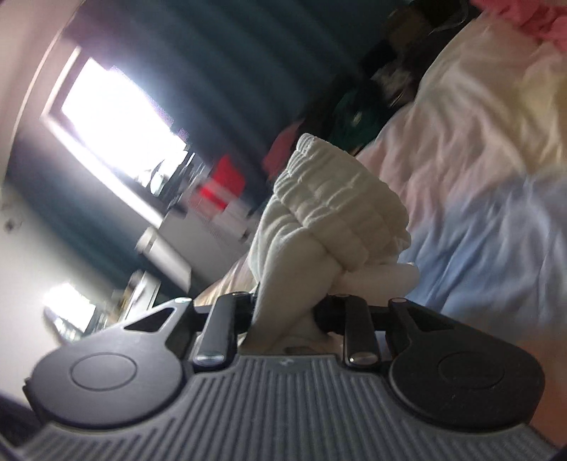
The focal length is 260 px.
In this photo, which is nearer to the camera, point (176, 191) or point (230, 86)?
point (176, 191)

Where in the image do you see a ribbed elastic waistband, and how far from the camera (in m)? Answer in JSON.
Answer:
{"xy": [340, 209], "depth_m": 0.108}

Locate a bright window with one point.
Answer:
(117, 117)

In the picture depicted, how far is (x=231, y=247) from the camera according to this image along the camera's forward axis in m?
1.40

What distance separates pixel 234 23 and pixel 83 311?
230.2 cm

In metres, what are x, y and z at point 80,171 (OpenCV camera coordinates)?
(-1.644, -0.424, 1.560)

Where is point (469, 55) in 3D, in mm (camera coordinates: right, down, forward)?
(413, -392, 407)

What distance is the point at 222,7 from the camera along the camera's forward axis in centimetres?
112.2

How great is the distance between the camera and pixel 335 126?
120.8 centimetres

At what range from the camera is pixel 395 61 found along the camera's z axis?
1.20 m

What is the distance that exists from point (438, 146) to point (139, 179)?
1.93 metres

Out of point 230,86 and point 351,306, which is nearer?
point 351,306

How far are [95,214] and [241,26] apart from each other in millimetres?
1729

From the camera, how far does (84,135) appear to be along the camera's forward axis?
148.1cm

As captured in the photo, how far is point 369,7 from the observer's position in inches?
45.09

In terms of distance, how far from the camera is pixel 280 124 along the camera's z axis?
4.898ft

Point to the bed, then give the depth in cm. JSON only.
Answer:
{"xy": [496, 159], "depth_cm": 30.8}

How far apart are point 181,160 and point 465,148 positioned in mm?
1312

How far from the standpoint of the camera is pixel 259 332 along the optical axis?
0.306 ft

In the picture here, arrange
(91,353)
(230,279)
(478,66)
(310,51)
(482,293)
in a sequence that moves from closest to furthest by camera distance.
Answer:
(91,353) → (482,293) → (478,66) → (230,279) → (310,51)
